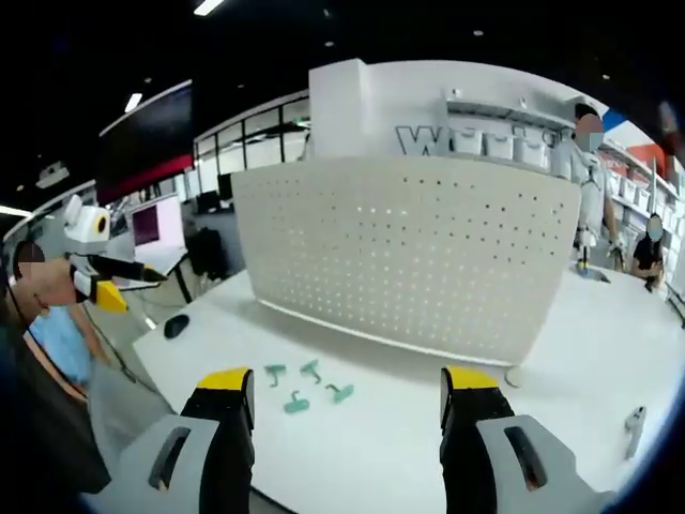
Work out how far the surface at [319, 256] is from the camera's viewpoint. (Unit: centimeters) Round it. 46
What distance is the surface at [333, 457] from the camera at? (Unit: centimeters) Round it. 24
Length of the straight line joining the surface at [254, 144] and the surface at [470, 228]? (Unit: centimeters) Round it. 462
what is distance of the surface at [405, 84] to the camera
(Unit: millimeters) 2033
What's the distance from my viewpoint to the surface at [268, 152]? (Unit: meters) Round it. 3.70
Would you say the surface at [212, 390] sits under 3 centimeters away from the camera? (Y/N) N.
